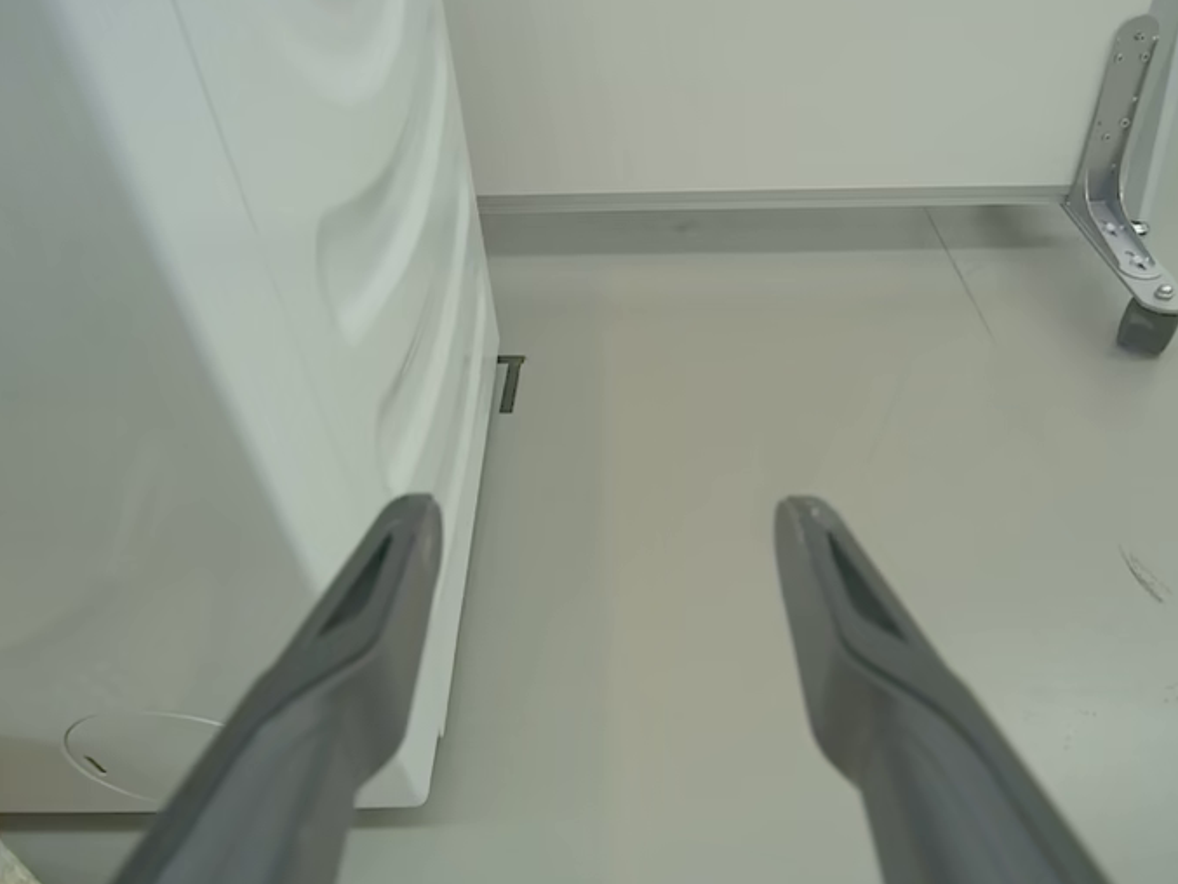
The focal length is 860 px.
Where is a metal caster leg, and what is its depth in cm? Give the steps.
Location: (1104, 220)
Endpoints: (1106, 67), (1138, 353)
Size in pixels = sqrt((1138 - 1106)**2 + (353 - 67)**2) = 288 px
Physical size ~ 24.9 cm
Distance from the camera = focal length * physical size / size in pixels = 860 * 24.9 / 288 = 74.4 cm
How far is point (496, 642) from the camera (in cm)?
56.5
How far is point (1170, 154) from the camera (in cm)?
100.6
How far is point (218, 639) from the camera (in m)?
0.346
